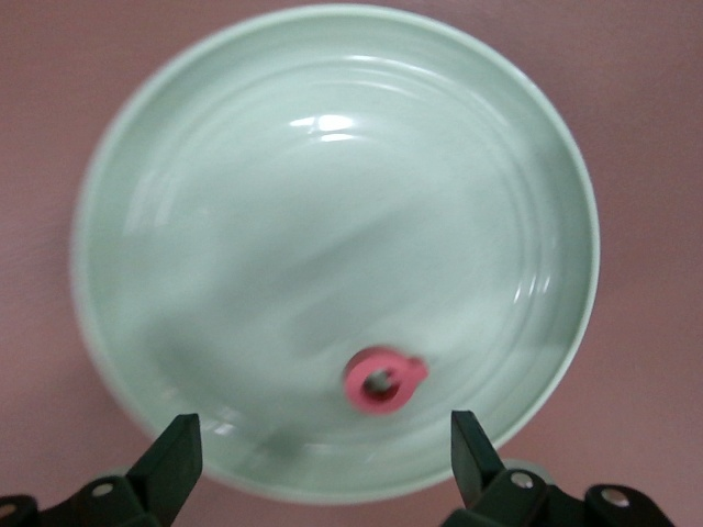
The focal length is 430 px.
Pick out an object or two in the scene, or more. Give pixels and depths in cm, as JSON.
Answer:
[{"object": "pale green plate", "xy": [328, 219], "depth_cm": 17.5}, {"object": "red capital", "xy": [382, 380], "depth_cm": 19.5}]

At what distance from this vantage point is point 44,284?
17.7cm

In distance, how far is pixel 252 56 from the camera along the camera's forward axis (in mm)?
142

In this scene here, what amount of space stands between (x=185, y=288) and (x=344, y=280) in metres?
0.067

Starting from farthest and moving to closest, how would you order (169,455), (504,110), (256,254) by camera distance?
(256,254) → (504,110) → (169,455)

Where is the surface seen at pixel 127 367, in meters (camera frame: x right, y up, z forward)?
(-0.091, -0.041, 0.170)

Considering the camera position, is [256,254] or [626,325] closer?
[256,254]

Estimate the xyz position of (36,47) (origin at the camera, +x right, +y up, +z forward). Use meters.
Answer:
(-0.114, 0.078, 0.152)

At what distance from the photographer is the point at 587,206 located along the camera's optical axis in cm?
15.6

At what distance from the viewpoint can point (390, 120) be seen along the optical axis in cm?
16.4

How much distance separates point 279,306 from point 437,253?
0.072 m

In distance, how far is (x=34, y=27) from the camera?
0.150 metres

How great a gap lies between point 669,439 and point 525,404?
0.108 m

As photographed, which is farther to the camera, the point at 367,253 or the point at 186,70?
the point at 367,253

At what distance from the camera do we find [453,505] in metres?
0.228

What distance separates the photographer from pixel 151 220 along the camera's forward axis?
0.167 meters

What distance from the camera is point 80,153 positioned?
0.163 m

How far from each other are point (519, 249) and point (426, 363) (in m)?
0.066
